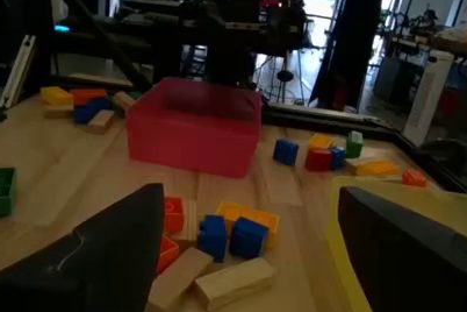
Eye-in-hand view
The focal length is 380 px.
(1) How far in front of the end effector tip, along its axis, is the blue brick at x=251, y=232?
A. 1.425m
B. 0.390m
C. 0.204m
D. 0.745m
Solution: C. 0.204m
